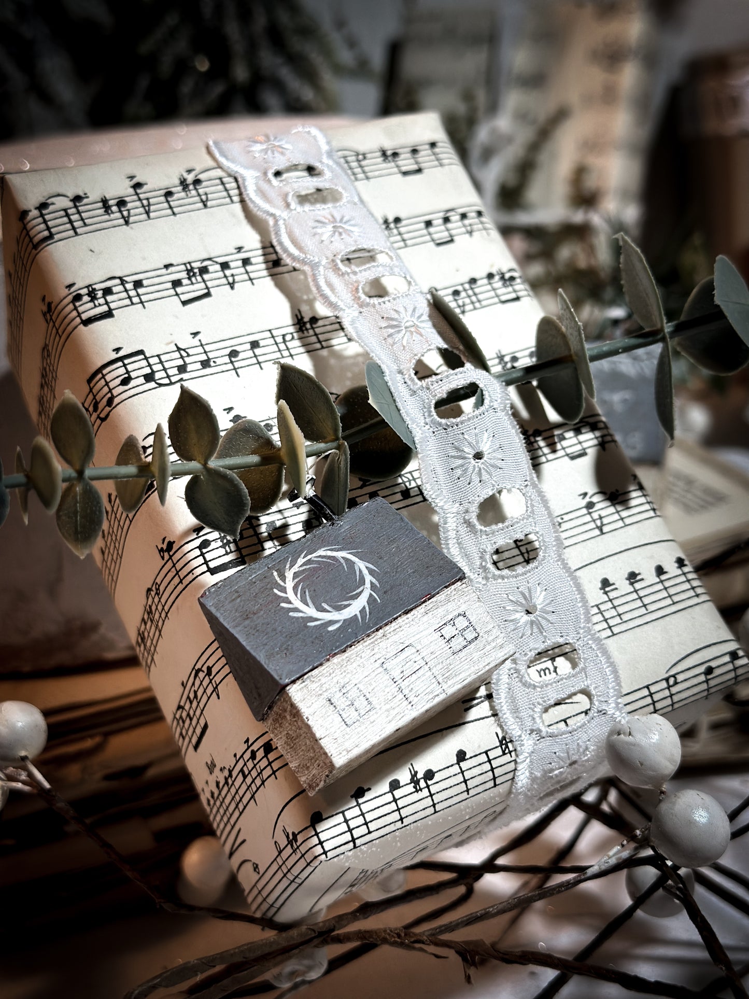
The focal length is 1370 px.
[INFO] the eyelet lace ribbon z distance from camera: 10.6 in
